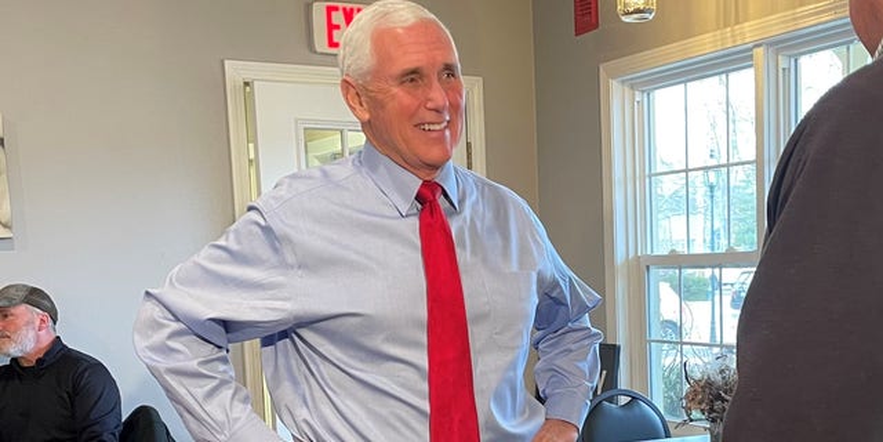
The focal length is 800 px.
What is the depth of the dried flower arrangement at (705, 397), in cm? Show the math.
Opposite edges: (718, 354), (717, 441)
True size ≈ 21.3 cm
Size in the image = √((718 - 717)² + (441 - 354)²) = 87 px
Depth = focal length × true size / size in the image = 800 × 21.3 / 87 = 195.9 cm
